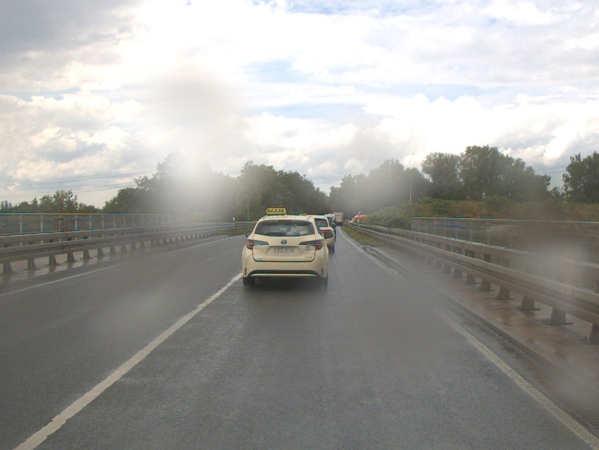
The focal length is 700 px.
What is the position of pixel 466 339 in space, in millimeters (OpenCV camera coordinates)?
(2025, 1323, 8407)

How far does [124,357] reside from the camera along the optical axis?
7.38 metres

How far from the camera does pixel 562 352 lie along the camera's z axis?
24.0 ft

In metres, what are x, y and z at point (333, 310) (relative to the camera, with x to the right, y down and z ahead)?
(0.54, 1.27, 10.97)

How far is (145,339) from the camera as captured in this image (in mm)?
8517

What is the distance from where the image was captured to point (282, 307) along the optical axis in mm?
11156

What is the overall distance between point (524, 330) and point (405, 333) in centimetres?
148

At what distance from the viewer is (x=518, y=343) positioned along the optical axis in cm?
801

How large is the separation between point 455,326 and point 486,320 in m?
0.79

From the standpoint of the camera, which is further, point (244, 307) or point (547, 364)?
point (244, 307)

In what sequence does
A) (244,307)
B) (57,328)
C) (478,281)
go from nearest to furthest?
(57,328)
(244,307)
(478,281)

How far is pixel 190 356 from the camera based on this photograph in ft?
24.6

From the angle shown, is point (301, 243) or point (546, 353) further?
point (301, 243)

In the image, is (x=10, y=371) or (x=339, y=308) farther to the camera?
(x=339, y=308)

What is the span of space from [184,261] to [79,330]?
12.5 meters

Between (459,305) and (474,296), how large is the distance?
97 cm

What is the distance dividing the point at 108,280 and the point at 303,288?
4.75 metres

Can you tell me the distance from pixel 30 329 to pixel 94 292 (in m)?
4.08

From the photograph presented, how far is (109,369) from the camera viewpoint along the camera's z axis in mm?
7010

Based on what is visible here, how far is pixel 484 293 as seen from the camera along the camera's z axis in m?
12.4

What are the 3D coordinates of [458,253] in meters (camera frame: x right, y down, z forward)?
(3.61, 0.61, 15.64)

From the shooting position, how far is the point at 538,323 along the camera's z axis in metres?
8.94

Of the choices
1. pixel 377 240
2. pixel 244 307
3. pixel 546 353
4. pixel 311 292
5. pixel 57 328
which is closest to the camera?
pixel 546 353
